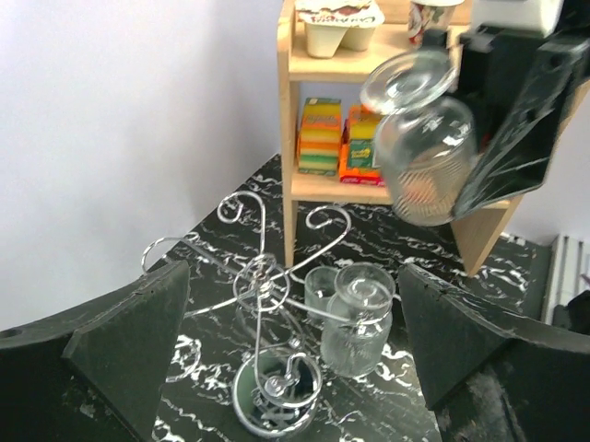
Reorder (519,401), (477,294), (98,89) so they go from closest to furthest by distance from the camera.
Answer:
(519,401)
(98,89)
(477,294)

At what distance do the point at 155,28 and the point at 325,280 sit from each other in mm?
506

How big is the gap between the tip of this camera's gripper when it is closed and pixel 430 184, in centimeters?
14.0

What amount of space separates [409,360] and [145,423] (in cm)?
61.2

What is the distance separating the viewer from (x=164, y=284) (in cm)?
12.2

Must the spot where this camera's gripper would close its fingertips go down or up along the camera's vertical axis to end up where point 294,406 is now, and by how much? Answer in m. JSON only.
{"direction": "down", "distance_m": 0.270}

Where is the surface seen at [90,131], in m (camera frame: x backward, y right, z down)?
(-0.539, -0.311, -0.141)

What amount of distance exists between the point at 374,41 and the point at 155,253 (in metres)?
0.59

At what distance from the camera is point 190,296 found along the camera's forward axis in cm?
72.7

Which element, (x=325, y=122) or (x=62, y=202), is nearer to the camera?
(x=62, y=202)

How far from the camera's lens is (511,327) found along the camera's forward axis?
0.08 m

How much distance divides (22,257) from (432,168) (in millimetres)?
578

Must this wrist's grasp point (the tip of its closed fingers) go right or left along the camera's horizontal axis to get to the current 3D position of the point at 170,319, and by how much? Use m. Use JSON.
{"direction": "left", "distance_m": 0.043}

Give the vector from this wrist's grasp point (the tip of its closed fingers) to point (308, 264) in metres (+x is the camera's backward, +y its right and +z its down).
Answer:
(-0.635, 0.028, 0.069)

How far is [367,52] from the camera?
0.50m

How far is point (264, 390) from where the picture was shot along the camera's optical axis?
23.08 inches

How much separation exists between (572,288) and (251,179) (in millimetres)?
782

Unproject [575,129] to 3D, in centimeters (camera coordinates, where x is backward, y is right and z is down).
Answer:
(-69.1, 54.3, -18.5)

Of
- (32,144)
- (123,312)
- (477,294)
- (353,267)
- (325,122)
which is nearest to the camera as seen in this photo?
(123,312)

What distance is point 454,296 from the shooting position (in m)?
0.10

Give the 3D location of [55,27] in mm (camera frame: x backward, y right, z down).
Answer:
(-447, -302, -248)

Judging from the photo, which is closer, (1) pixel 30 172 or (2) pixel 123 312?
(2) pixel 123 312

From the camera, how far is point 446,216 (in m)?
0.26

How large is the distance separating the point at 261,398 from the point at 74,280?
38.1 cm

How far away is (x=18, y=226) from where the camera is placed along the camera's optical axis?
0.50 m

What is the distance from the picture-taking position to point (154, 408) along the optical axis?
11.4 centimetres

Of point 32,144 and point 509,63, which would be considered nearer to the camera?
point 509,63
